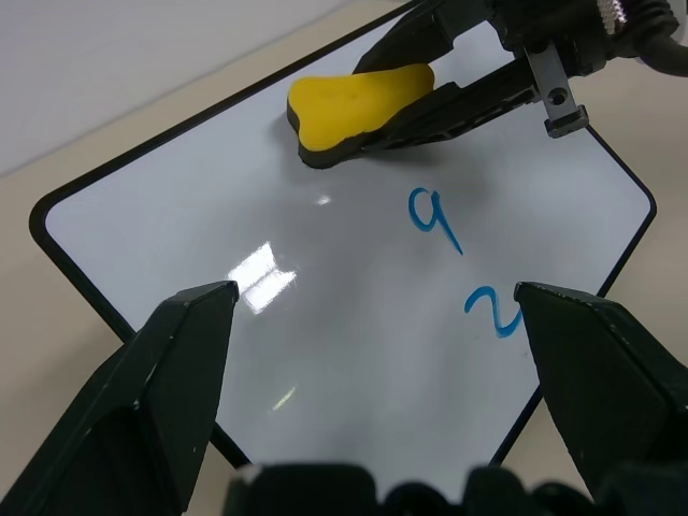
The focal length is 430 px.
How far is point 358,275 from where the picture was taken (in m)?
0.18

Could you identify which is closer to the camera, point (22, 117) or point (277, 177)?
point (277, 177)

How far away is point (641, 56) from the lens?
0.14 m

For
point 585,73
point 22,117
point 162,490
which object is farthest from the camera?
point 22,117

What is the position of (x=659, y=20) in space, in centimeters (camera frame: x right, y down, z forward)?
(10.2, -7.7, 13.5)

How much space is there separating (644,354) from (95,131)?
29.3cm

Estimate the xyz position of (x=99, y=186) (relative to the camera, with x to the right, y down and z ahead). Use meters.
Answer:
(-0.090, -0.027, 0.155)

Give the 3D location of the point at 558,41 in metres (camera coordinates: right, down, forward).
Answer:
(0.076, -0.077, 0.148)

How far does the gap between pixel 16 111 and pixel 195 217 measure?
0.595 feet

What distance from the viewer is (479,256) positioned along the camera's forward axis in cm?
20.9

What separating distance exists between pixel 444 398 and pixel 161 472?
0.452ft

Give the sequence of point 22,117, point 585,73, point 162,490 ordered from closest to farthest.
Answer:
point 162,490 → point 585,73 → point 22,117

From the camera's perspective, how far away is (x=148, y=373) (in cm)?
6.3

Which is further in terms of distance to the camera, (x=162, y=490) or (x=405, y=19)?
(x=405, y=19)

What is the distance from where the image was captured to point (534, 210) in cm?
22.9

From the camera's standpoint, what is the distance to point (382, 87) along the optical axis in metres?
0.19

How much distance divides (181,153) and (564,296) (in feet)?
0.49

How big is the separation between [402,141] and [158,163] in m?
0.10

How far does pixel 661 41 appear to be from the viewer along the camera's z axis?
136 millimetres

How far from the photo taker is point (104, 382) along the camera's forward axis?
0.203 ft

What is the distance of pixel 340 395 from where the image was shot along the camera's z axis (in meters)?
0.17

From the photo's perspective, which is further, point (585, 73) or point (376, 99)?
point (376, 99)

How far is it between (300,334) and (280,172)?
0.231 ft
